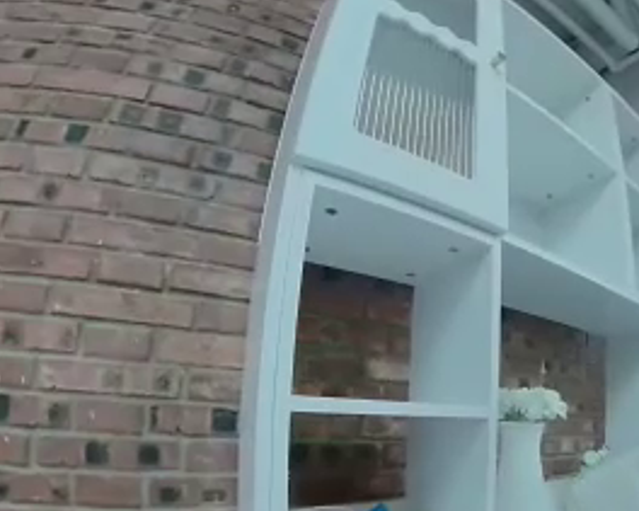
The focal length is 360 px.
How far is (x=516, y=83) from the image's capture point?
910 millimetres

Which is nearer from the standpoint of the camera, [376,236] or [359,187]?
[359,187]

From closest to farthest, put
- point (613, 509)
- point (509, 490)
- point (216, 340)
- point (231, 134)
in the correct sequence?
point (613, 509), point (509, 490), point (216, 340), point (231, 134)

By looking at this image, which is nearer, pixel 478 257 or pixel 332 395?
pixel 478 257

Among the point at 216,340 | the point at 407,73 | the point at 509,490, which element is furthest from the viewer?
the point at 216,340

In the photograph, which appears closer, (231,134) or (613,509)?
(613,509)

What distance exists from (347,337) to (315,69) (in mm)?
452

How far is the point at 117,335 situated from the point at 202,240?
8.28 inches

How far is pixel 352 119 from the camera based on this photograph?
1.514 feet

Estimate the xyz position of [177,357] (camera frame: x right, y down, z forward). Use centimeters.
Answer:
(-24.0, 15.4, 61.4)

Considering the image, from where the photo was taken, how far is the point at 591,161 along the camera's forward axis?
0.70m

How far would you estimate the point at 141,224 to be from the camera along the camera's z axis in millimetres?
675

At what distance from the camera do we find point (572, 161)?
0.72m

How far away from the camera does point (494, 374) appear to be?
41.7 cm

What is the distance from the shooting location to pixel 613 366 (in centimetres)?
79.7

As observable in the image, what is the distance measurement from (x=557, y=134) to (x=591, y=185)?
20.6cm

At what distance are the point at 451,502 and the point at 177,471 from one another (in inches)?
17.54

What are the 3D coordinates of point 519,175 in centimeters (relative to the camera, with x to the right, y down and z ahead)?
(45.6, -21.9, 82.3)

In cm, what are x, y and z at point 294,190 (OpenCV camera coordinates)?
(-2.8, -7.0, 42.4)

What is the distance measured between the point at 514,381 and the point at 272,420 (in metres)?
0.72

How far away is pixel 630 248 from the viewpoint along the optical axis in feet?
2.07

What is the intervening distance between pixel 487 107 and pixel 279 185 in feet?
1.12

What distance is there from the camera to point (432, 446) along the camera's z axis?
494 mm
